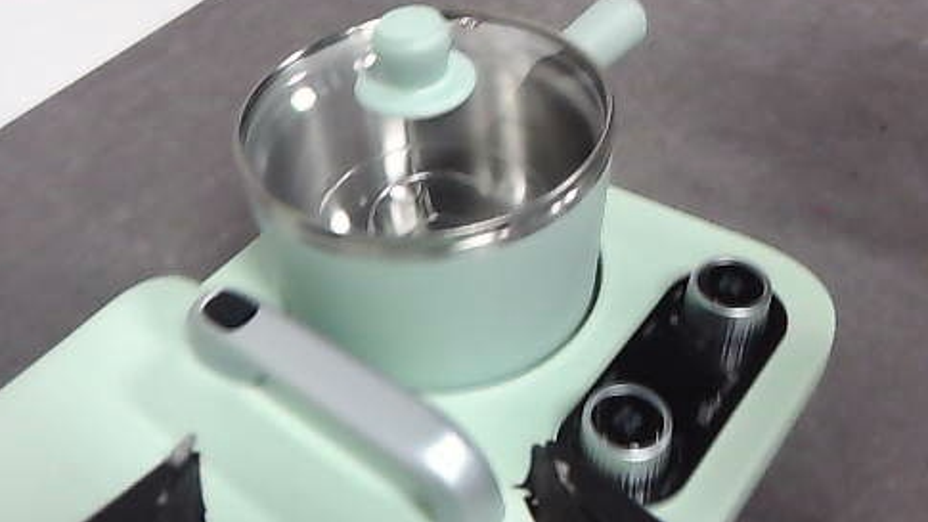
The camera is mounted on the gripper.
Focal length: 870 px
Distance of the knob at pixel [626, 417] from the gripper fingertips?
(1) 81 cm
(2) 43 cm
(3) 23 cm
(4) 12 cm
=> 3
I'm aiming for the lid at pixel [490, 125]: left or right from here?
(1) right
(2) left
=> 1
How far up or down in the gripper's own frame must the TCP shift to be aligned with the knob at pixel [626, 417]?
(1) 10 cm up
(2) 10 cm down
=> 2
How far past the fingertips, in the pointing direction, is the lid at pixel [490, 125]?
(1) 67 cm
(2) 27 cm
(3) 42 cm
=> 2
